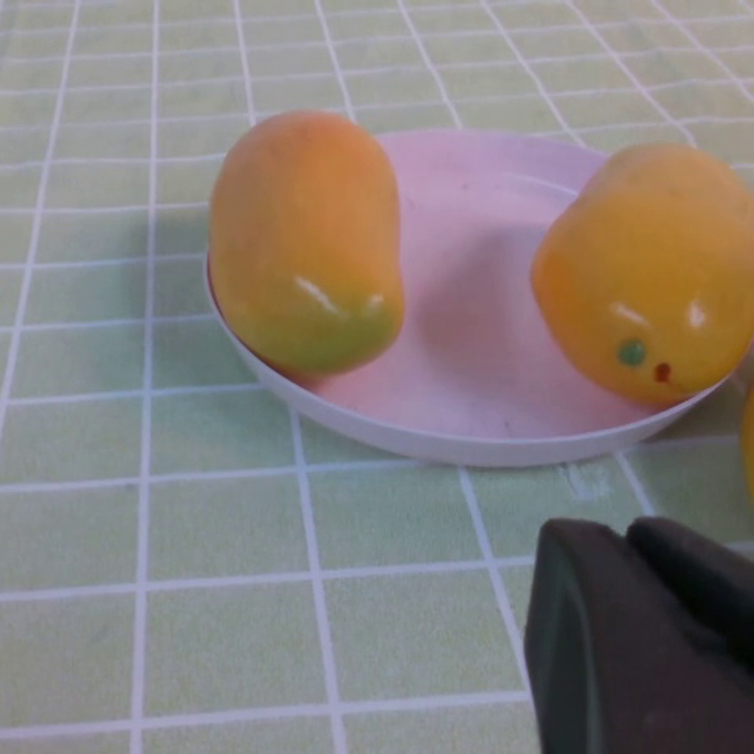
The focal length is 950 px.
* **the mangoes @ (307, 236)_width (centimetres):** 6.2
